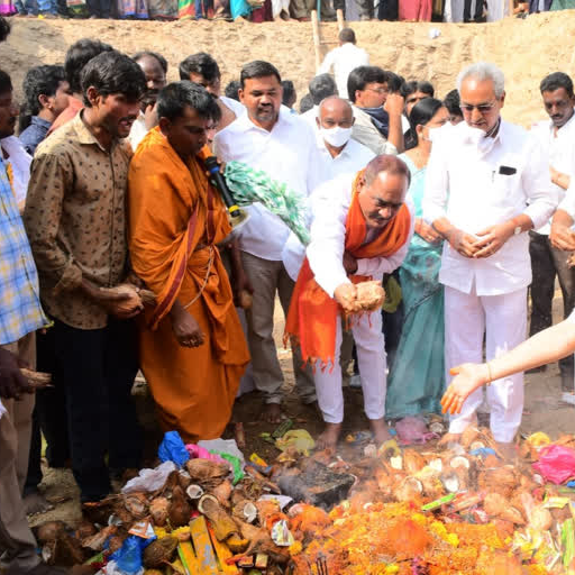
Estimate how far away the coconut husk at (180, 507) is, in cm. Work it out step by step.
Edge pixels: (176, 486), (176, 527)
True size: about 20.3 cm
Size in pixels = 527 - 486 = 41 px
Focal length: about 710 px
Distance from the camera = focal length * true size / size in pixels = 710 * 20.3 / 41 = 351.5 cm
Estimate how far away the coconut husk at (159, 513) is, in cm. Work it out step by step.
Edge pixels: (159, 496), (159, 526)
True size: about 15.0 cm
Size in pixels = 526 - 496 = 30 px
Distance from the camera = focal length * true size / size in pixels = 710 * 15.0 / 30 = 355.0 cm
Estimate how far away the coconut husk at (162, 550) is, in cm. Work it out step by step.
Edge pixels: (143, 553), (176, 553)
True size: about 15.4 cm
Size in pixels = 176 - 143 = 33 px
Distance from the camera = focal length * true size / size in pixels = 710 * 15.4 / 33 = 331.3 cm
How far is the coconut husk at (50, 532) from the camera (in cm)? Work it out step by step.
Edge pixels: (35, 537), (67, 524)
True size: about 16.0 cm
Size in pixels = sqrt((67 - 35)^2 + (537 - 524)^2) = 35 px
Distance from the camera = focal length * true size / size in pixels = 710 * 16.0 / 35 = 324.6 cm
